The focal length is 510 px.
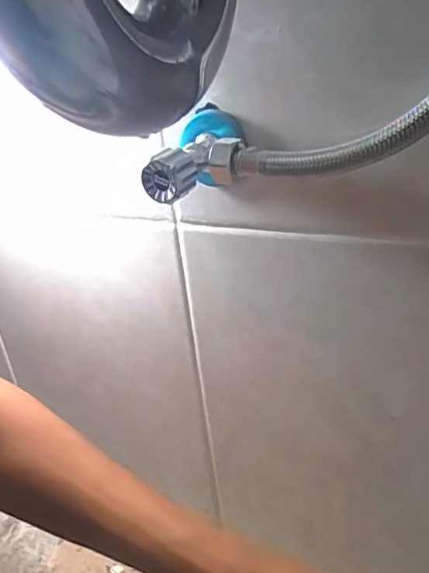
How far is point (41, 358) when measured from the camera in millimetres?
525

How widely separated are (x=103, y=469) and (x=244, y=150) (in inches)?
9.05

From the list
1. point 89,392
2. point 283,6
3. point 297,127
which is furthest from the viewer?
point 89,392

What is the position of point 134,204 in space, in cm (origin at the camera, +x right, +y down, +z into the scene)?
(-5.8, -6.0, 37.6)

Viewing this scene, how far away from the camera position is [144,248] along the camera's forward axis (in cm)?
39.3

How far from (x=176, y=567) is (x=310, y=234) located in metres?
0.23

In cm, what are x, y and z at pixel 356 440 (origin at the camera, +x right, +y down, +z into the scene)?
(10.4, 11.2, 37.1)

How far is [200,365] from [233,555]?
0.474 feet

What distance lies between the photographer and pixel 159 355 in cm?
43.7

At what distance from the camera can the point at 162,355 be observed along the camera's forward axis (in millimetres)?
434

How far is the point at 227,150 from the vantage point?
0.29 m

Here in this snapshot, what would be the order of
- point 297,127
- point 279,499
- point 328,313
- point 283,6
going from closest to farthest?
1. point 283,6
2. point 297,127
3. point 328,313
4. point 279,499

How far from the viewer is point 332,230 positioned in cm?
31.3

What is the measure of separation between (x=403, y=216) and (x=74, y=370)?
0.35 metres

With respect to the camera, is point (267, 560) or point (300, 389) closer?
point (267, 560)

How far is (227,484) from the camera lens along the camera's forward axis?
0.46 m

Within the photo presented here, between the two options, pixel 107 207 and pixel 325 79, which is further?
pixel 107 207

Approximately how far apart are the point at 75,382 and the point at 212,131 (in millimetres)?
306

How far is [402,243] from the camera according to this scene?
0.30 m

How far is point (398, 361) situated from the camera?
1.072 feet

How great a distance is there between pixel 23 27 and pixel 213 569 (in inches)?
12.27

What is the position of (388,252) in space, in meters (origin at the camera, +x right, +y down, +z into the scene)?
(0.101, -0.020, 0.302)
